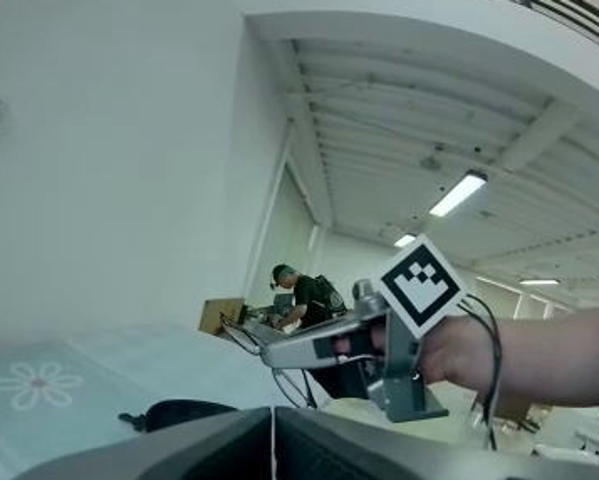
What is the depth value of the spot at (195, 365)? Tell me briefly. Approximately 54.8 cm.
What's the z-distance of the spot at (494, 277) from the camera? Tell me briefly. 397.9 cm, roughly.
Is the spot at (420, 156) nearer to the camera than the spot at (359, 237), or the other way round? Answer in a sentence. Pretty sure it's the spot at (420, 156).
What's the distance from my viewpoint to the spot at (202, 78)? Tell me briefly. Looks like 108.1 cm.
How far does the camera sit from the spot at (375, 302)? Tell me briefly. Approximately 21.4 cm.
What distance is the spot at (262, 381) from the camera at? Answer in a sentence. The depth is 57.2 cm.
